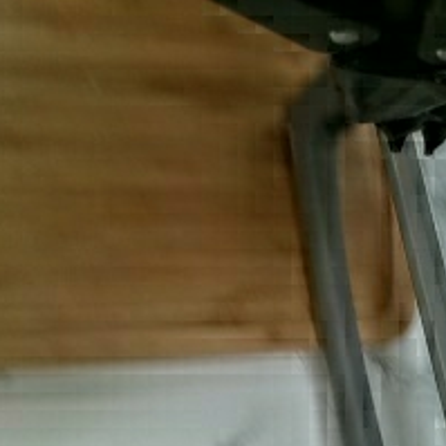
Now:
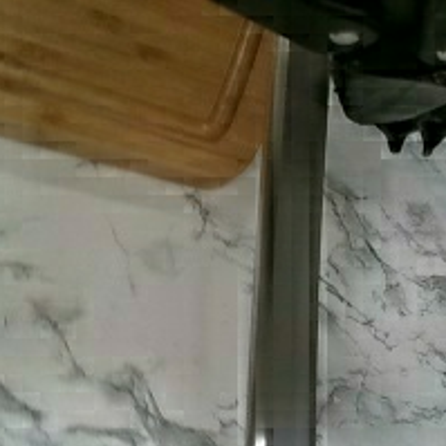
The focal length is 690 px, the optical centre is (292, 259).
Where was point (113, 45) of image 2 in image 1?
[294, 261]
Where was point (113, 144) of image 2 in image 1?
[317, 339]
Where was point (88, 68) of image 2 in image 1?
[283, 286]
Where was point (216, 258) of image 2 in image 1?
[405, 399]
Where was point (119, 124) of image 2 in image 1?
[317, 322]
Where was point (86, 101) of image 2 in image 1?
[290, 313]
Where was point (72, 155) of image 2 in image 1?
[282, 353]
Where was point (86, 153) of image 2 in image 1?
[295, 350]
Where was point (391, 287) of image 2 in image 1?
out of view
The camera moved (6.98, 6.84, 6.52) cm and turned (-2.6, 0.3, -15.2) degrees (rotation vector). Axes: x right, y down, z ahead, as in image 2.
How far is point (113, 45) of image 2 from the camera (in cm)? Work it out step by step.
Same point in image 1: (294, 261)
Lens distortion: small
Without the rotation = (294, 261) rotated by (2.6, -0.3, 15.2) degrees = (294, 230)
Parallax in y = 230 - 45 = 185 px
Pixels from centre = 230 - 259 = -29 px
Depth = (focal length * move down - pixels from centre * move ahead) / parallax = (690 * 6.84 - (-29) * 6.52) / 185 = (4719.6 - (-189.08)) / 185 = 4908.68 / 185 = 26.5 cm
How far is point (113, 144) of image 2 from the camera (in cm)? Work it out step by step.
Same point in image 1: (317, 339)
Lens distortion: small
Without the rotation = (317, 339) rotated by (2.6, -0.3, 15.2) degrees = (296, 311)
Parallax in x = 296 - 113 = 183 px
Pixels from centre = 296 - 292 = 4 px
Depth = (focal length * move right - pixels from centre * move ahead) / parallax = (690 * 6.98 - 4 * 6.52) / 183 = (4816.2 - 26.08) / 183 = 4790.12 / 183 = 26.2 cm
